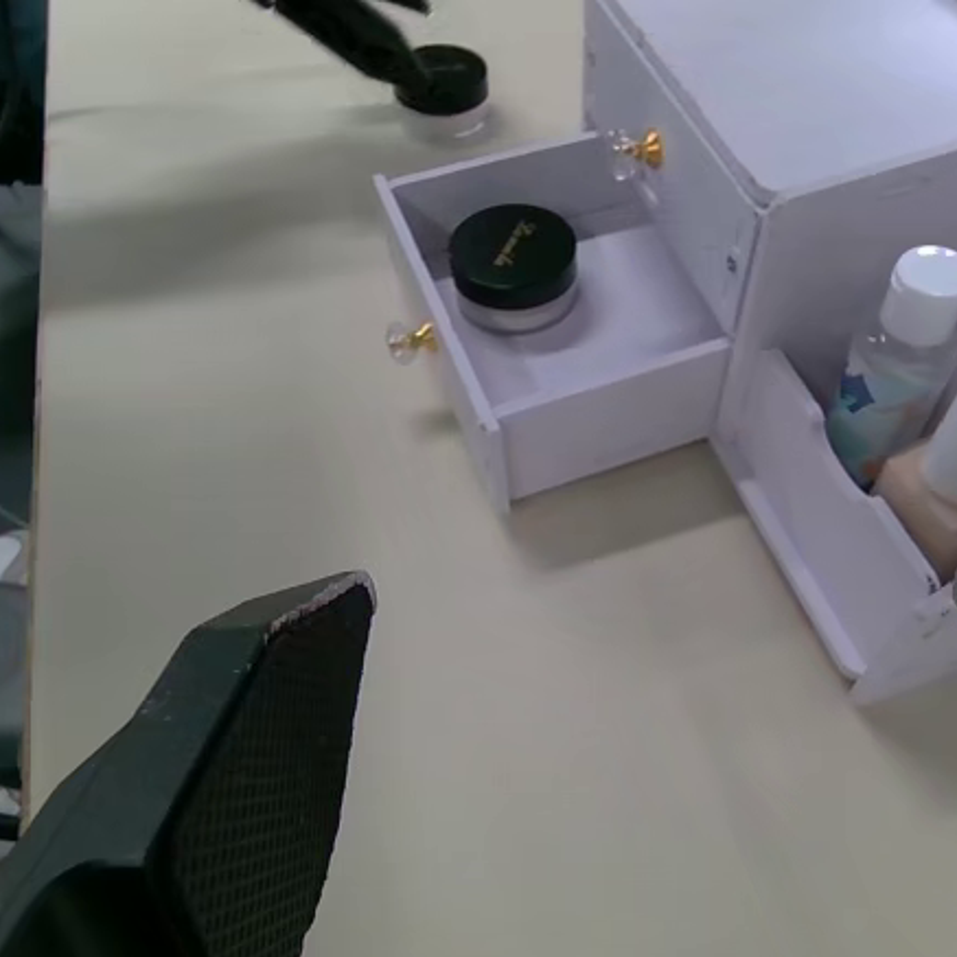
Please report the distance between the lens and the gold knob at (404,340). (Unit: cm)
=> 33.8 centimeters.
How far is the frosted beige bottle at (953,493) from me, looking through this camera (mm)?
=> 249 millimeters.
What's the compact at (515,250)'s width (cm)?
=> 5.0 centimeters.
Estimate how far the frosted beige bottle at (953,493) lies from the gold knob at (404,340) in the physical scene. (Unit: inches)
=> 8.3 inches.
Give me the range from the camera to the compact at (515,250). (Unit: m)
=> 0.353 meters.
